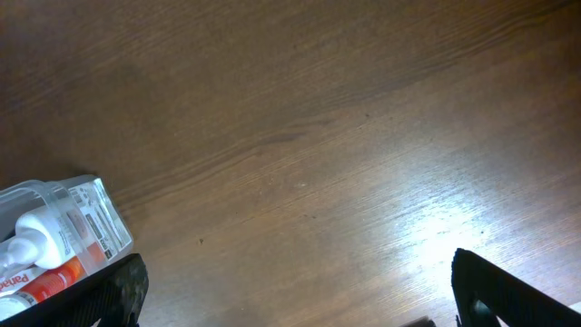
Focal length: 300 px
Would you say the white cap at <27, 244> is left or right of the gripper? Tell me briefly.
Compared with the jaws, the white cap at <27, 244> is off to the left.
how far away is the white cap at <27, 244> from the camera in this shot
Roughly is fine. Tell me briefly.
Measured from the camera, the white cap at <27, 244> is 27 centimetres away.
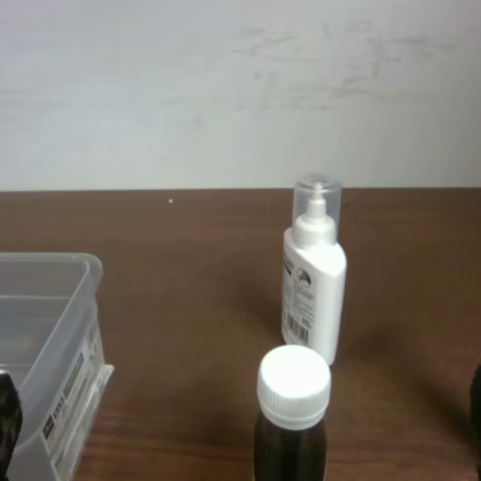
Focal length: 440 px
Would you say the bottle at <315, 259> is left or right of the gripper? Tell me briefly.
Compared with the jaws, the bottle at <315, 259> is off to the right.
how far away is the bottle at <315, 259> from the camera in this shot
Roughly is fine. Tell me briefly.
Measured from the camera, the bottle at <315, 259> is 28 centimetres away.
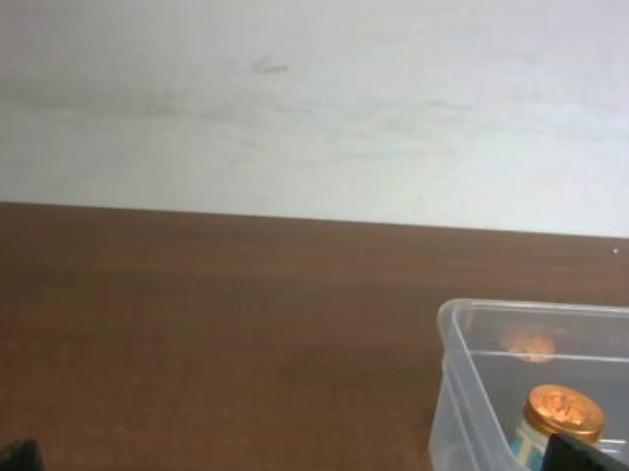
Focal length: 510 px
Would you say the small jar is left or right of the gripper? Tell me briefly.
Compared with the jaws, the small jar is off to the right.
how far away is the small jar from the camera in this shot
Roughly is fine. Tell me briefly.
Measured from the camera, the small jar is 28 centimetres away.
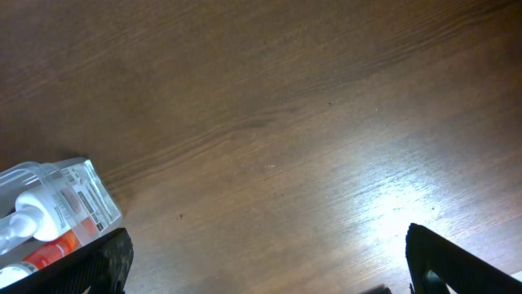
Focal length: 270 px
Would you say the white cap at <15, 272> is left or right of the gripper? Tell me briefly.
Compared with the jaws, the white cap at <15, 272> is off to the left.
how far away is the white cap at <15, 272> from the camera in this shot
Roughly is fine. Tell me briefly.
Measured from the camera, the white cap at <15, 272> is 26 centimetres away.
